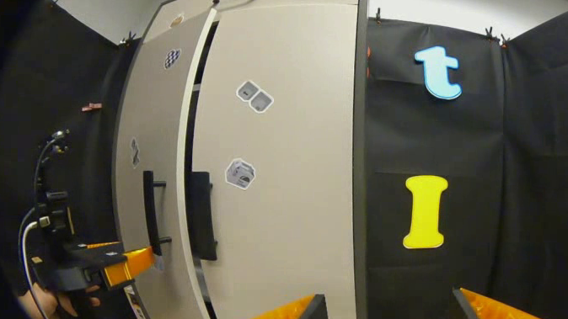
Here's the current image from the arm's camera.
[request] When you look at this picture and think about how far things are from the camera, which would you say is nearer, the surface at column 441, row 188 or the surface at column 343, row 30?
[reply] the surface at column 343, row 30
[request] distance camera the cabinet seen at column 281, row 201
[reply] roughly 39.3 cm
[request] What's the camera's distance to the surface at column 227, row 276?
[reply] roughly 40.3 cm
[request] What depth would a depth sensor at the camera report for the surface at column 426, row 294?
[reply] roughly 84.8 cm
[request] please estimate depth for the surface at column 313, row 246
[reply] roughly 38.2 cm
